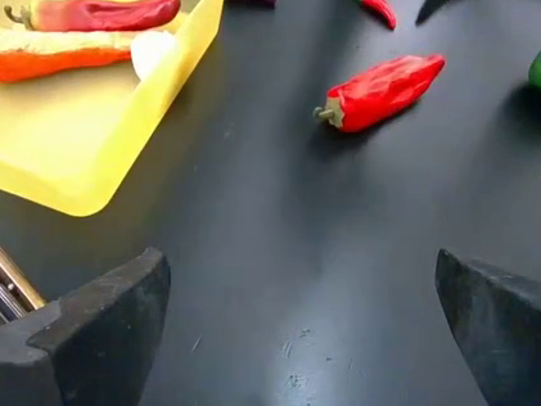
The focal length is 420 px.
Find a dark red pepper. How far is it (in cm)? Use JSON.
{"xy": [388, 86], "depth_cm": 34.8}
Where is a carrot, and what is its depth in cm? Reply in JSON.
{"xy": [23, 54], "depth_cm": 32.1}
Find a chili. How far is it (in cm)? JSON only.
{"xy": [77, 14], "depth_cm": 34.9}
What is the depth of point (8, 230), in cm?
27.8
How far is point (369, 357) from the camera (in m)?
0.262
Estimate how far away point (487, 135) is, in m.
0.372
